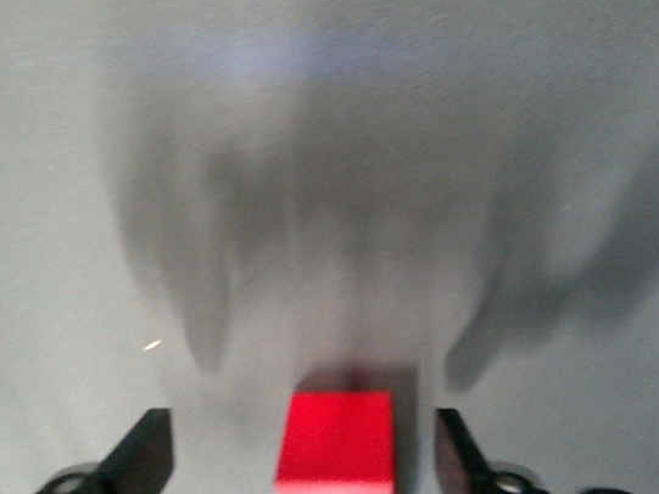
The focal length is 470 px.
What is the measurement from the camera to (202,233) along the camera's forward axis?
0.14 meters

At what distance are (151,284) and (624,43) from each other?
0.14 meters

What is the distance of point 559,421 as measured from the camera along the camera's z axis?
162mm

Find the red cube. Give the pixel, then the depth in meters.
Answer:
(338, 467), 0.134 meters

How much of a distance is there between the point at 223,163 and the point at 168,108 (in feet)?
0.06

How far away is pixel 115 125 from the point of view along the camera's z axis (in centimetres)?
12.3

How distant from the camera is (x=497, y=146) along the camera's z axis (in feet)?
0.39

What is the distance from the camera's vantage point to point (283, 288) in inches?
5.67

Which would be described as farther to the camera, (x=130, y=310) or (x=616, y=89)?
(x=130, y=310)

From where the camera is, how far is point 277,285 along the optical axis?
0.472ft

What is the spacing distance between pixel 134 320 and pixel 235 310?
0.117 ft

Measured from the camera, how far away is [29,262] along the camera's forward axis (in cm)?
14.7

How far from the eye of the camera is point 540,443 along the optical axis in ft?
0.55

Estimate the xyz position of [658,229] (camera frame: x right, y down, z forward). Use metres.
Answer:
(0.087, -0.005, 0.125)

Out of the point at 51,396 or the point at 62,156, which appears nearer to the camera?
the point at 62,156

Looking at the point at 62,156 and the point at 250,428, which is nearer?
the point at 62,156

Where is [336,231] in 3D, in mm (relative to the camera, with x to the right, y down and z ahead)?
(2, -4, 133)

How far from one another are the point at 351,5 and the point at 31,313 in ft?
0.46
